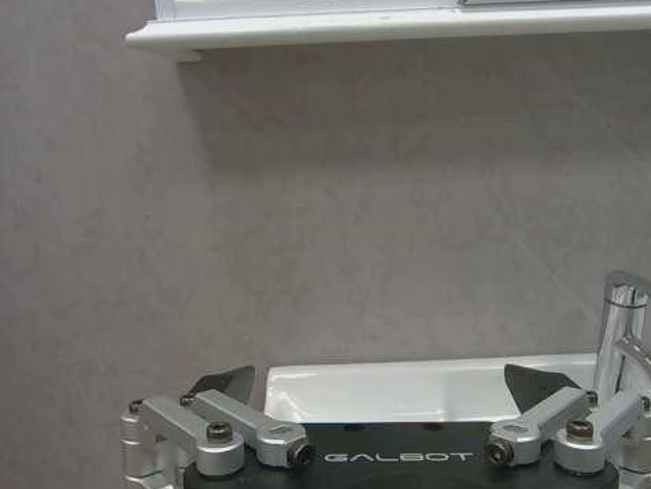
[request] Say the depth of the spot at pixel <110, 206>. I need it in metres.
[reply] About 0.63 metres from the camera.
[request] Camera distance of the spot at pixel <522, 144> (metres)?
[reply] About 0.58 metres from the camera.
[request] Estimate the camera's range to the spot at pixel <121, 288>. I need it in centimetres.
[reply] 65 centimetres.
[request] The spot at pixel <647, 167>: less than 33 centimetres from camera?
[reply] No
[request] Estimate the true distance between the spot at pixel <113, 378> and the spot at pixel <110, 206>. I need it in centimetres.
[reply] About 22 centimetres apart.
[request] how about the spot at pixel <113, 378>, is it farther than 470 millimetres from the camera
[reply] Yes
